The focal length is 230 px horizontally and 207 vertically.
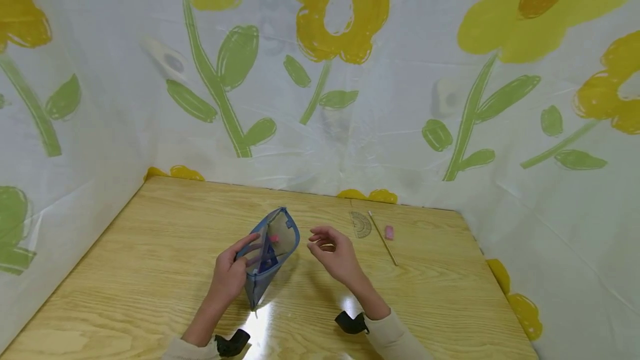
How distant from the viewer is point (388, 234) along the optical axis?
2.188ft

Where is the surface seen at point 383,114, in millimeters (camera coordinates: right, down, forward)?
(147, -169, 554)

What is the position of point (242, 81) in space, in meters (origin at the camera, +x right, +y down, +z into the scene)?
(-0.169, -0.230, 0.498)

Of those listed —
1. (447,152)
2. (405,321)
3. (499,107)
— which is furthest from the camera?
(447,152)

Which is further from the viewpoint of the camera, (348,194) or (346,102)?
(348,194)

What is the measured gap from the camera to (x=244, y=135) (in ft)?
1.96

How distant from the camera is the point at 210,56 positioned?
0.46 meters

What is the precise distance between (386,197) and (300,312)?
443mm

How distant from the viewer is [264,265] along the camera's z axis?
53.0 centimetres

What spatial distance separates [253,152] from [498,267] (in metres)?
0.73

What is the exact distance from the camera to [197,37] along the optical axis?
0.44 meters

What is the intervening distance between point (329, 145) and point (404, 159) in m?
0.22

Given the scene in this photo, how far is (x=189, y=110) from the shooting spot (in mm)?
549

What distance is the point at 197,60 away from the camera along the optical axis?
466mm

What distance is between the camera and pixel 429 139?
0.60 m

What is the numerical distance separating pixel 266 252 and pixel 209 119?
1.235ft

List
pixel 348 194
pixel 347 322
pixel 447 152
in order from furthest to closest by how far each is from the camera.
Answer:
pixel 348 194
pixel 447 152
pixel 347 322

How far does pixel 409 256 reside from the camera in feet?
2.05

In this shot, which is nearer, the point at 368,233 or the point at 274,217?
the point at 274,217

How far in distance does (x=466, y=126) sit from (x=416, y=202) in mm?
298

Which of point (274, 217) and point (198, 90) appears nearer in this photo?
point (198, 90)

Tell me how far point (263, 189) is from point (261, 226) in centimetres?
24.5

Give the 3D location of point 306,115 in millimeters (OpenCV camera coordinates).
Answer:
(-36, -168, 557)
